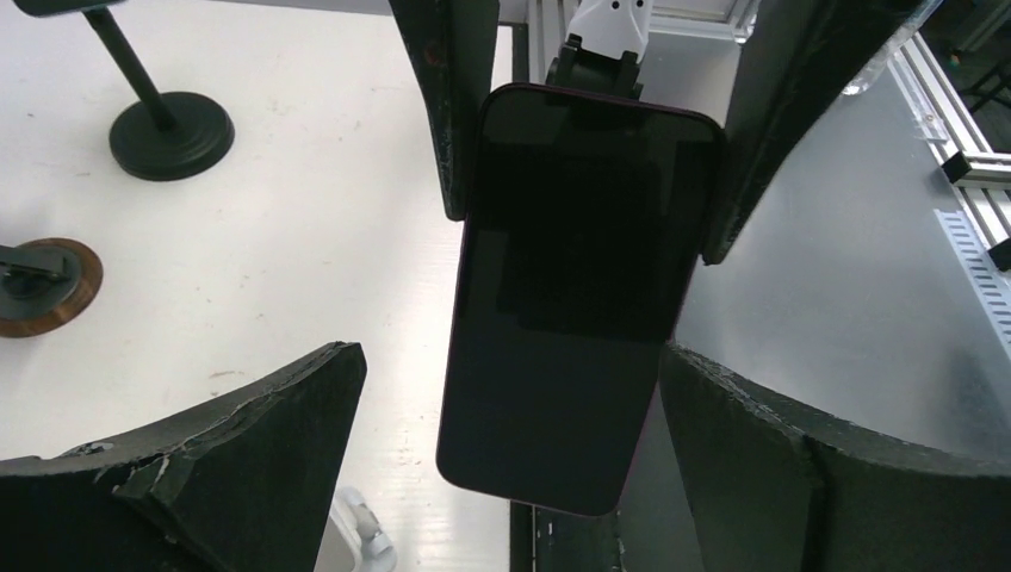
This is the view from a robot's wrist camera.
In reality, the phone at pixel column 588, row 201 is 2.8 inches wide.
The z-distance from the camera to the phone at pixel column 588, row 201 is 6.1 inches.
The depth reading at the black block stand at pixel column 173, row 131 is 20.0 inches.
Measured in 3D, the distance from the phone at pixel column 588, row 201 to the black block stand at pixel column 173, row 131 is 20.5 inches.
